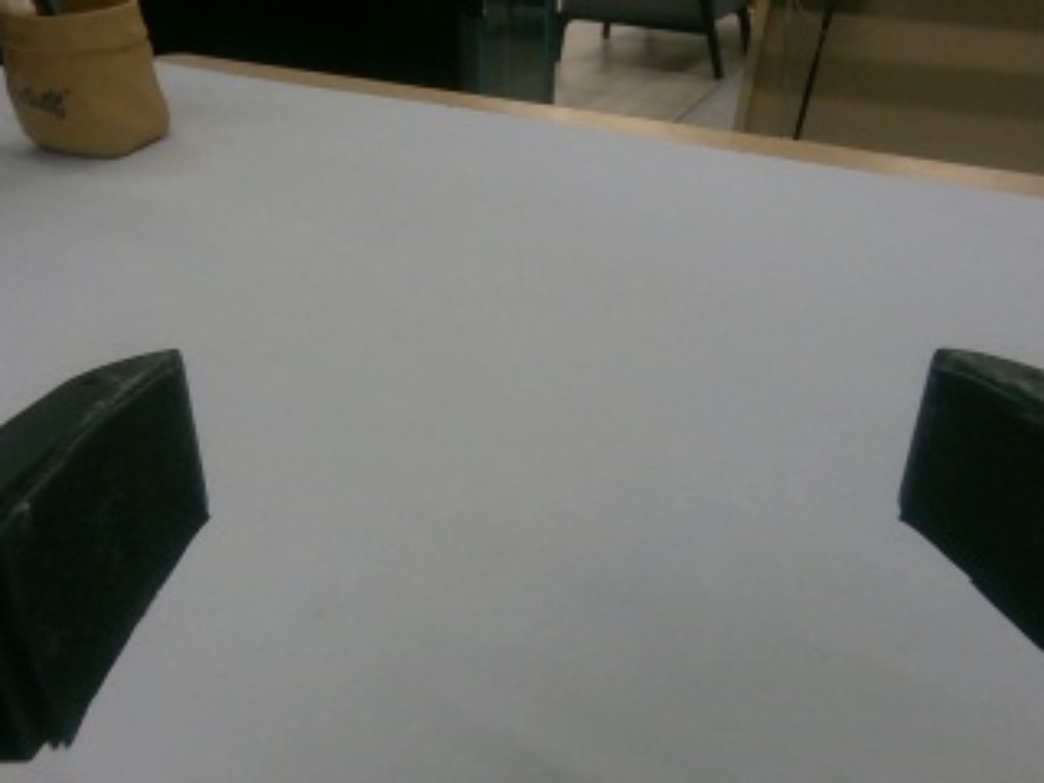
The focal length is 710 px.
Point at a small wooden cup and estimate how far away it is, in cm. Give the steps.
Position in the image: (86, 79)
Opposite edges: (11, 95), (152, 67)
Span in the image = √((152 - 11)² + (95 - 67)²) = 144 px
Real span ≈ 7.9 cm
Distance = focal length · real span / span in the image = 710 · 7.9 / 144 = 39.0 cm
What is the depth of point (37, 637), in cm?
6.0
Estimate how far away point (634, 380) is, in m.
0.243
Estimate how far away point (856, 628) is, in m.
0.164
